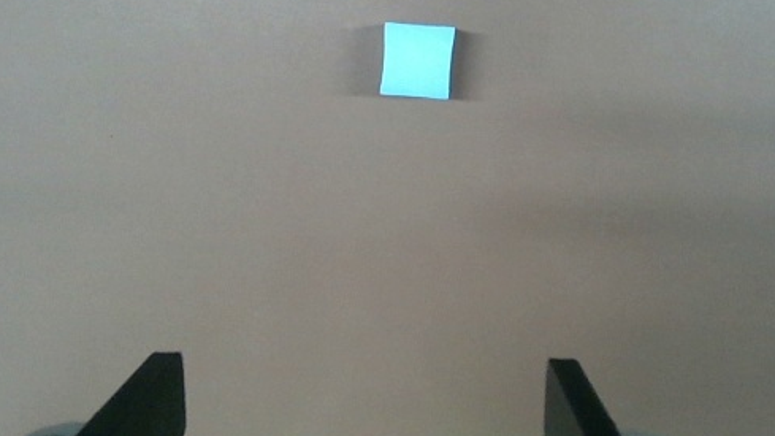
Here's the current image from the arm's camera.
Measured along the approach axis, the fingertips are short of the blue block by 0.367 metres.
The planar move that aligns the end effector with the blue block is 0.022 metres right and 0.124 metres up.
